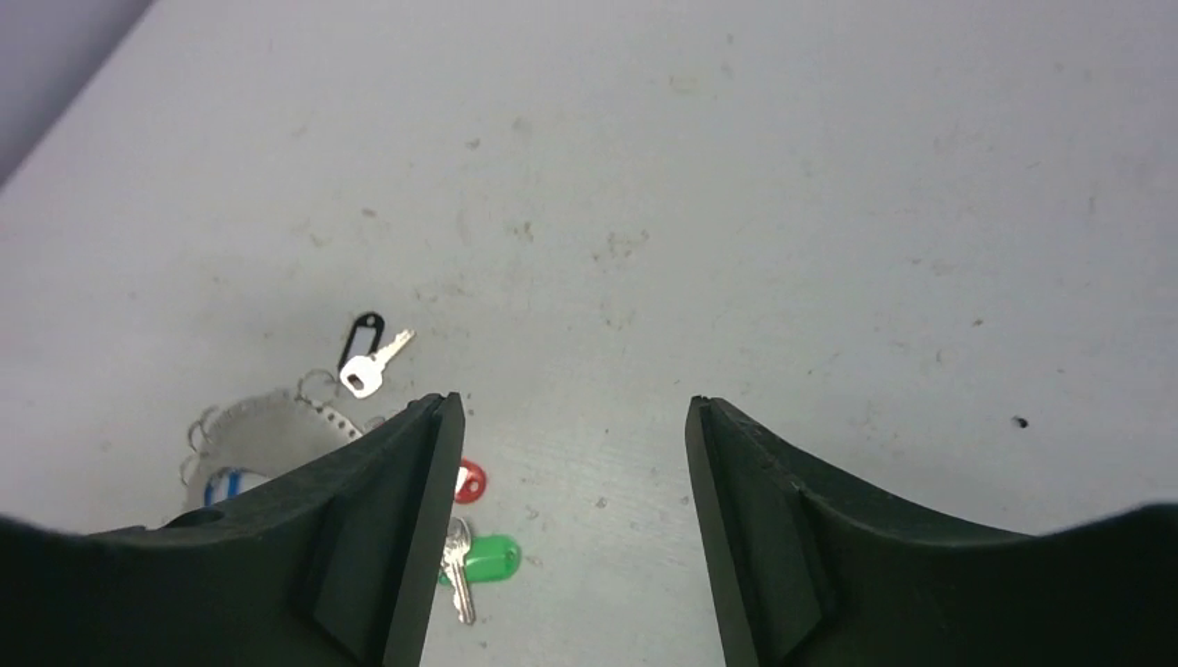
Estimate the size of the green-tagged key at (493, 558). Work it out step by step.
Actual size ≈ 3.0 cm
Edge pixels: (465, 560), (522, 556)
Apparent size = √((522 − 465)² + (560 − 556)²) = 57 px
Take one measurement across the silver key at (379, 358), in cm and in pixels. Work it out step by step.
Actual size ≈ 5.1 cm
Edge pixels: (349, 389), (408, 330)
Apparent size = √((408 − 349)² + (389 − 330)²) = 83 px
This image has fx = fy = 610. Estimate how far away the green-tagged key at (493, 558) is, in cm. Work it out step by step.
Distance from the camera = focal length × actual size / apparent size = 610 × 3.0 / 57 = 32.1 cm
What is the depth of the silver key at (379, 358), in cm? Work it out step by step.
Distance from the camera = focal length × actual size / apparent size = 610 × 5.1 / 83 = 37.5 cm
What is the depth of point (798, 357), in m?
0.328
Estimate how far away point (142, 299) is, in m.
0.447
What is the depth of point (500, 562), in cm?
30.8
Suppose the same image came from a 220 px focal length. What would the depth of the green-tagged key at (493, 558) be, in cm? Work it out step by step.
Distance from the camera = focal length × actual size / apparent size = 220 × 3.0 / 57 = 11.6 cm
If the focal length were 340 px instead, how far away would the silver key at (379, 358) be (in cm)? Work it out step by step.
Distance from the camera = focal length × actual size / apparent size = 340 × 5.1 / 83 = 20.9 cm
